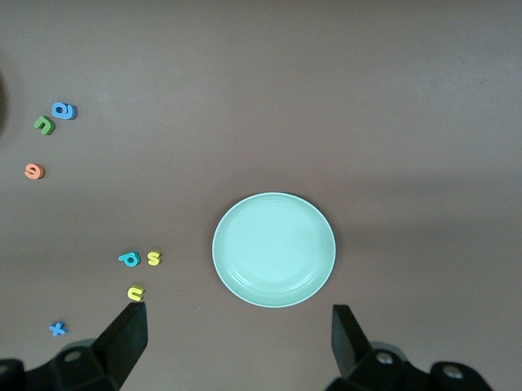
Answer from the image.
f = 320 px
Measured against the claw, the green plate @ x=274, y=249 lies right.
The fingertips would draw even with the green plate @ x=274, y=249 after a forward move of 14 in.
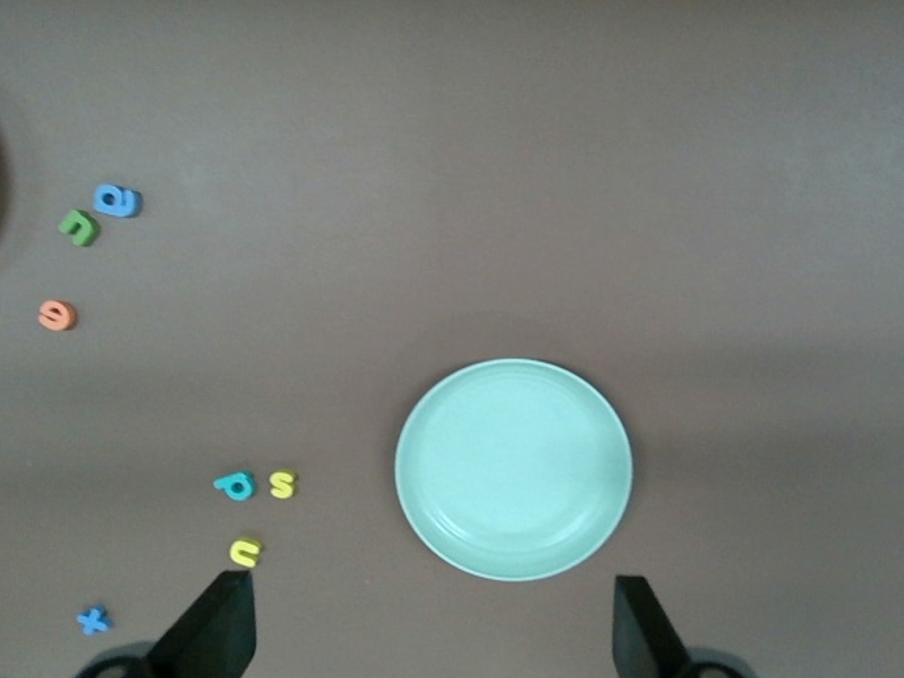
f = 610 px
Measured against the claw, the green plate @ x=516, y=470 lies right.
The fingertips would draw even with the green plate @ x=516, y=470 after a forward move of 14 in.
